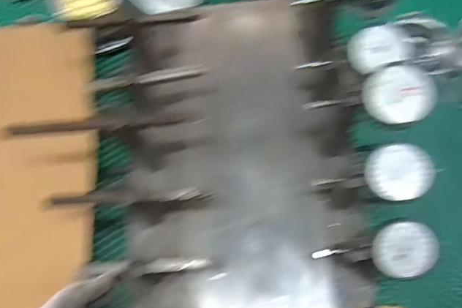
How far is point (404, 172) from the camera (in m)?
0.357
